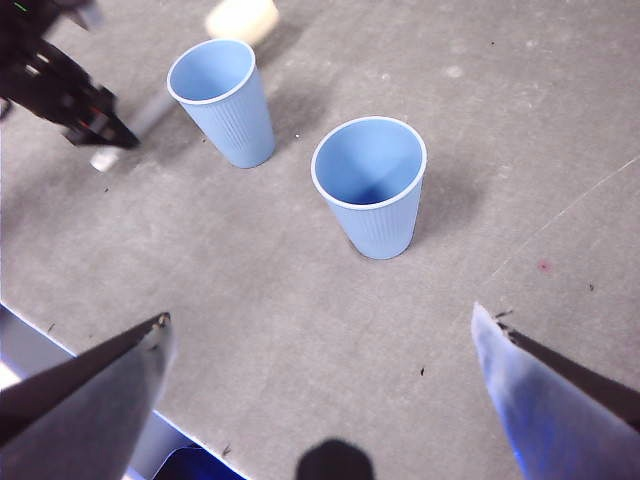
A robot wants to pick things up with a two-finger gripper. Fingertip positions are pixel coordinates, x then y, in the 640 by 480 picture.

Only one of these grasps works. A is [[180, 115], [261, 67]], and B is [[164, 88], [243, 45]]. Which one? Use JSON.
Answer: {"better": "A", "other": "slips"}

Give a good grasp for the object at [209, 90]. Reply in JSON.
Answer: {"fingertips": [[181, 116], [266, 73]]}

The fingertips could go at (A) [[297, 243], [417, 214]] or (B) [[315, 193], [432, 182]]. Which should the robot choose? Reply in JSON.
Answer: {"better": "B", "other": "finger_hits_object"}

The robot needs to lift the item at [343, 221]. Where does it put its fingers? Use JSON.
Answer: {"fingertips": [[315, 195], [431, 171]]}

